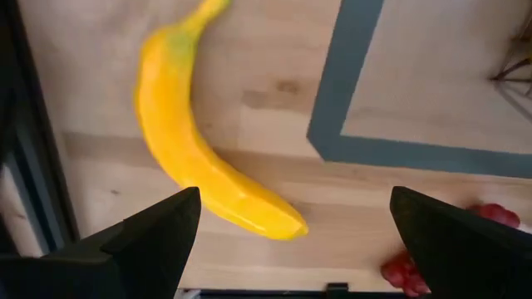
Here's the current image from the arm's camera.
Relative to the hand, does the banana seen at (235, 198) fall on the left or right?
left
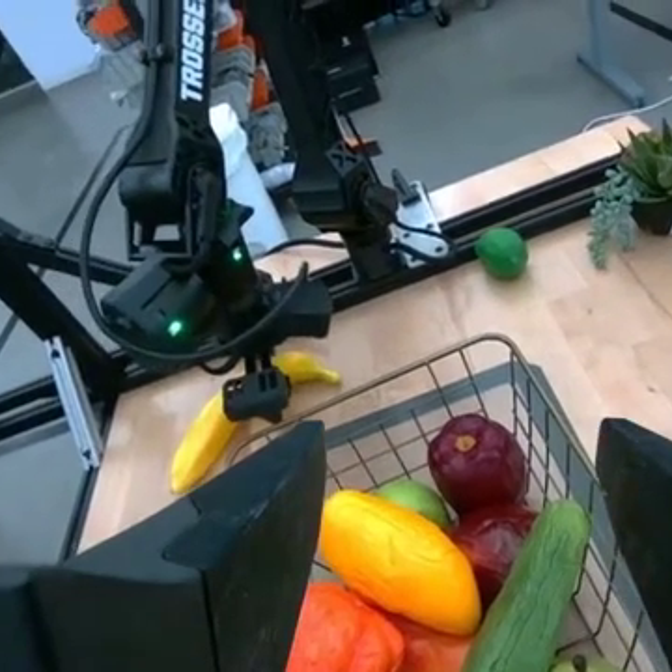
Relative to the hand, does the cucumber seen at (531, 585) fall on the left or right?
right
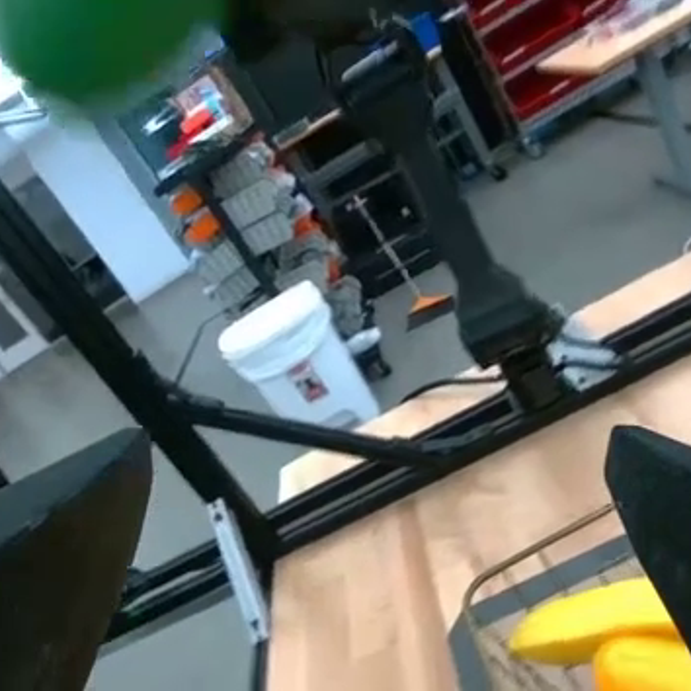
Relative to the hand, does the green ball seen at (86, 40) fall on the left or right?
left
